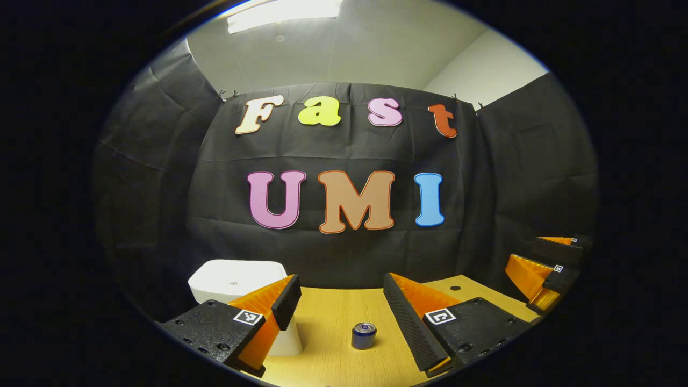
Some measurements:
1. i need the depth for point (261, 200)
Roughly 28.3in
2. i need the depth for the wooden table @ (328, 317)
Roughly 17.9in
3. i need the depth for point (341, 177)
Roughly 27.8in
4. i need the depth for point (348, 286)
Roughly 27.7in
5. i need the depth for point (245, 100)
Roughly 32.1in
6. i need the depth for point (448, 191)
Roughly 27.1in
7. Compute the depth of point (460, 139) in camera coordinates.
Roughly 27.4in
8. Please tell me the depth of point (294, 254) as seen from the camera.
Roughly 27.7in
